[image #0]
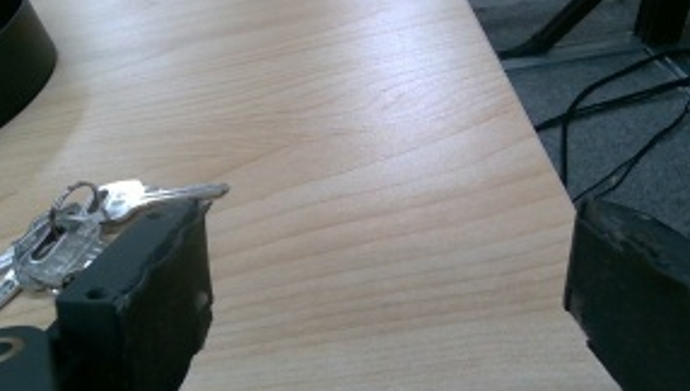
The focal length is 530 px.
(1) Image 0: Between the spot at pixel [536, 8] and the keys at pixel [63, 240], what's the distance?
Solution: roughly 1449 millimetres
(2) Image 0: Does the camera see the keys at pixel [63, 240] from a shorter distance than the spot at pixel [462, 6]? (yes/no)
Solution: Yes.
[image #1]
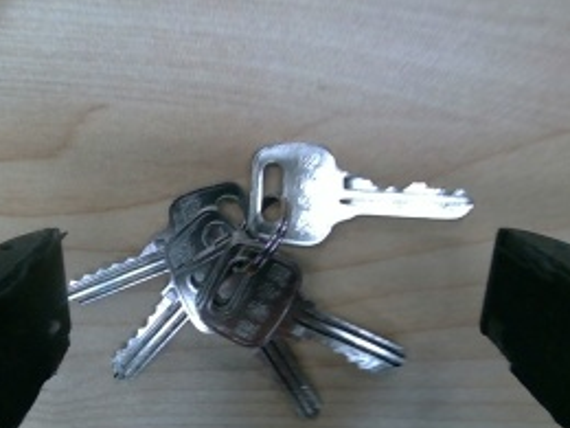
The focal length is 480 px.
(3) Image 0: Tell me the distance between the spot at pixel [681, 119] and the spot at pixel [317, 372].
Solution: Looks like 1149 millimetres.
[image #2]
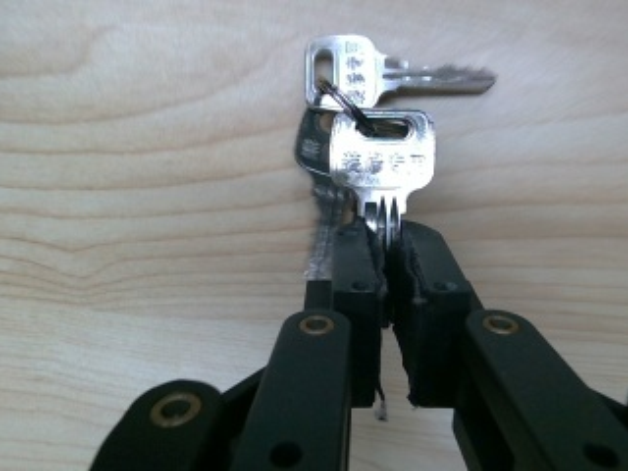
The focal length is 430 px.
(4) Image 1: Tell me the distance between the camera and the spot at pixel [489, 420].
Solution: Maybe 125 millimetres.
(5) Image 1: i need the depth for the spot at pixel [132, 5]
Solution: Close to 109 millimetres.
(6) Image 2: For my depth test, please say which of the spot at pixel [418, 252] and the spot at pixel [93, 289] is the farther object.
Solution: The spot at pixel [93, 289], by depth.
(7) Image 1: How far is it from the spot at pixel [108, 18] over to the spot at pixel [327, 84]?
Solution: That's roughly 54 millimetres.
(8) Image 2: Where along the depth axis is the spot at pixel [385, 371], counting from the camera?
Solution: I'd estimate 118 millimetres.
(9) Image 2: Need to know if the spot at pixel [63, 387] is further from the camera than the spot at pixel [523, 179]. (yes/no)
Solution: Yes.
